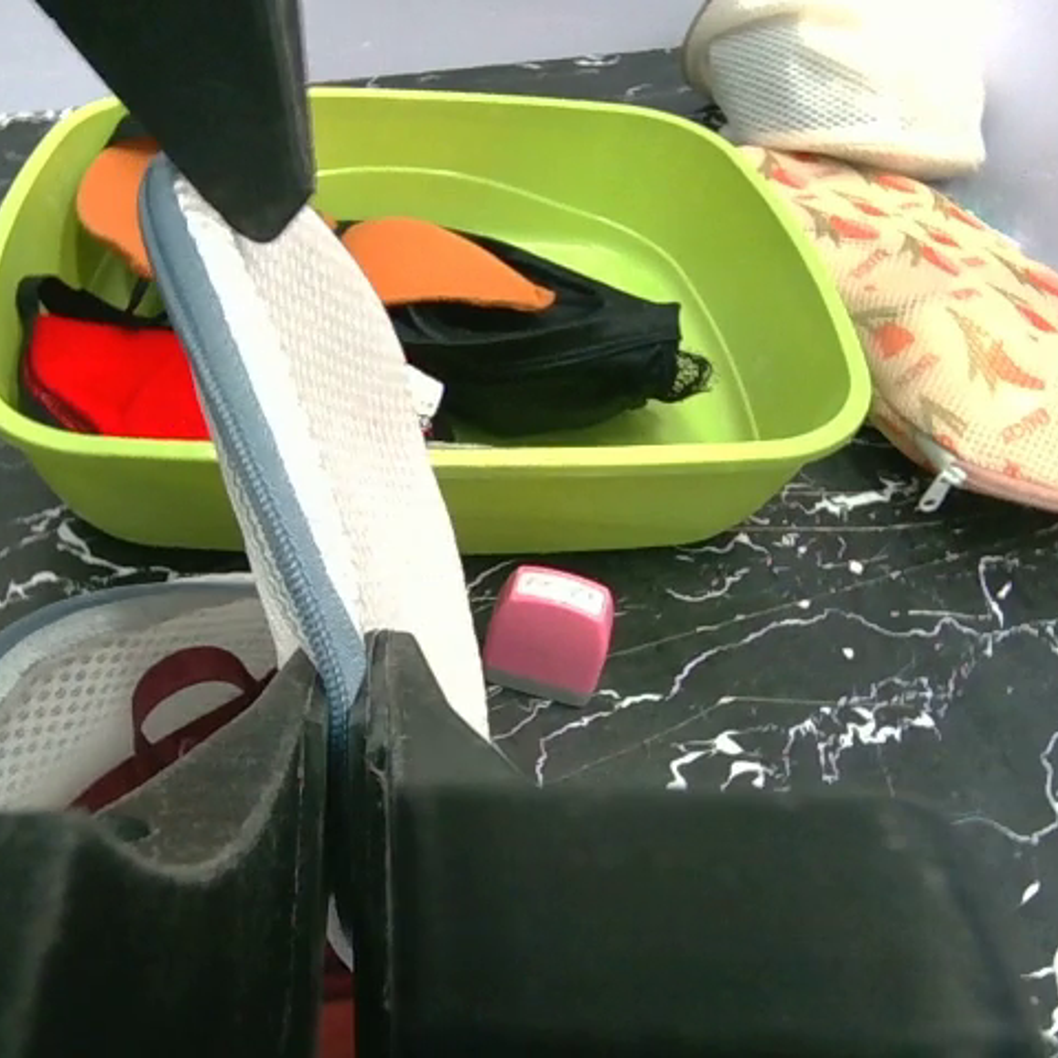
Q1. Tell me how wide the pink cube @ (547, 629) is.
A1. roughly 0.042 metres

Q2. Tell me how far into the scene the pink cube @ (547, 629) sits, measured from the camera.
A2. roughly 0.331 metres

